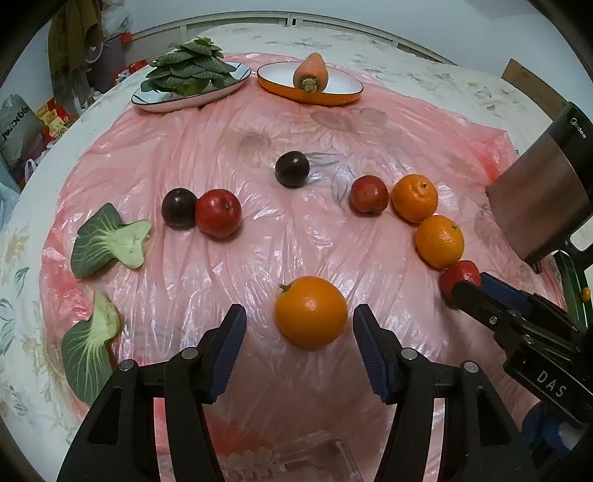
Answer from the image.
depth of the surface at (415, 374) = 62 millimeters
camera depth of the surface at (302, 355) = 120 millimeters
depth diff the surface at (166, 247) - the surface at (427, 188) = -34 millimeters
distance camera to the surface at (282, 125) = 215 millimeters
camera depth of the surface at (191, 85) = 218 millimeters
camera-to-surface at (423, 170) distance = 217 millimeters
